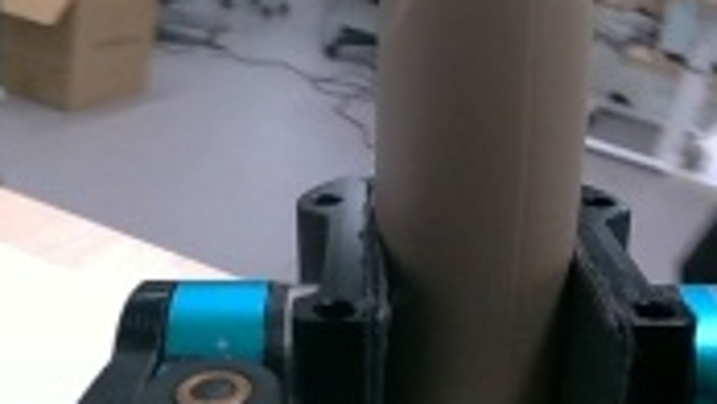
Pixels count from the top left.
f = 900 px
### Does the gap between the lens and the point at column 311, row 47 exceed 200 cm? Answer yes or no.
Yes.

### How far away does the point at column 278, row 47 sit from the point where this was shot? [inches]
149.9 in.

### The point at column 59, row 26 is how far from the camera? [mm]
2495 mm.

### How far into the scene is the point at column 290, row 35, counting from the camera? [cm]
404.5 cm.

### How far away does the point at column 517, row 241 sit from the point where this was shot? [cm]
8.3 cm.

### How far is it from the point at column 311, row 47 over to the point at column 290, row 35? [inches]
6.9 in.

